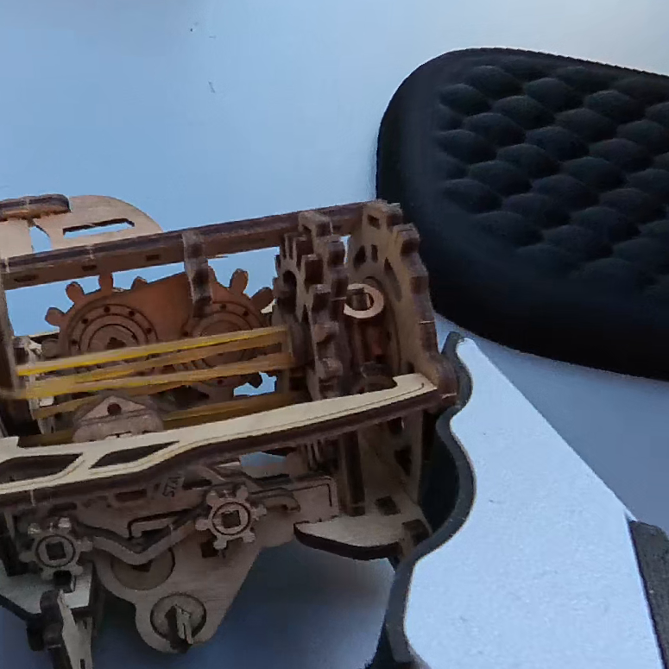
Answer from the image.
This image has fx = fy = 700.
Tell me the distance from the camera to the spot at (288, 356). Report lengths in cm.
=> 12.2 centimetres
which of the spot at (23, 263) and the spot at (112, 108) does the camera see from farther away
=> the spot at (112, 108)
depth of the spot at (425, 95)
Report lengths in cm.
=> 25.6 centimetres
The spot at (222, 602) and the spot at (154, 437): which one is nearer to the camera?
=> the spot at (154, 437)
does the spot at (660, 208) sit further than 60 centimetres away from the lens
=> no
